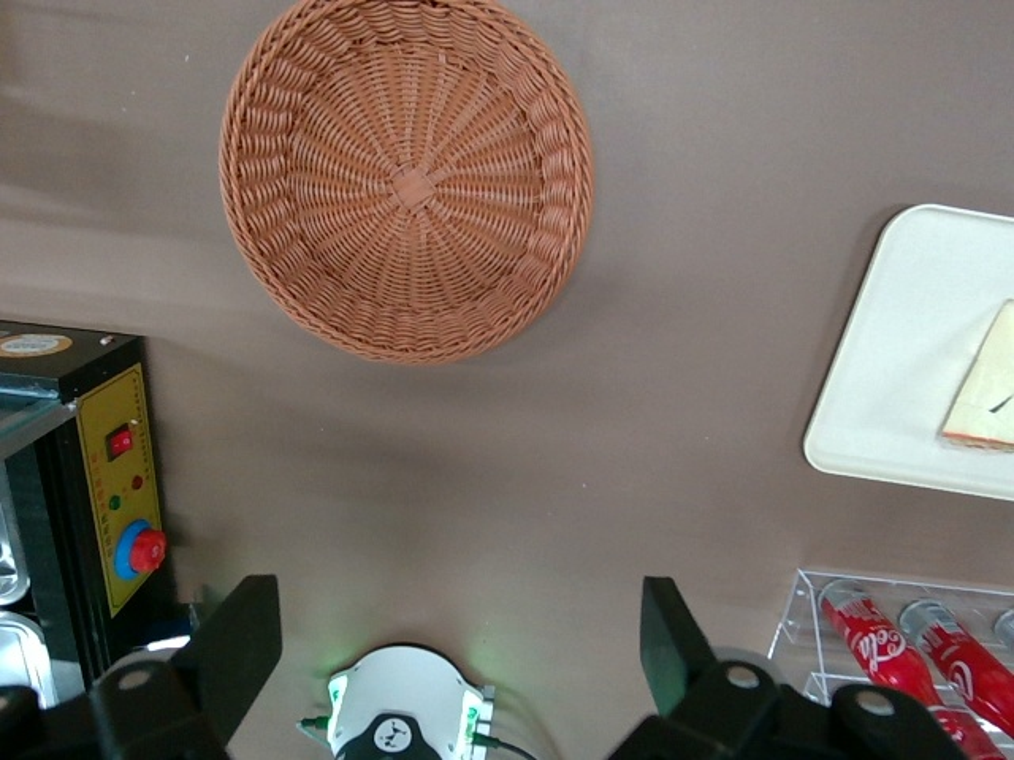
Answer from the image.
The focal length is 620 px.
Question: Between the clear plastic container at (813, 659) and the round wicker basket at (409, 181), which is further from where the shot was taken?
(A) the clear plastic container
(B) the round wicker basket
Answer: A

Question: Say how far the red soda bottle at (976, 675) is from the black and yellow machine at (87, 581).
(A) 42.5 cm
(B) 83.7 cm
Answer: B

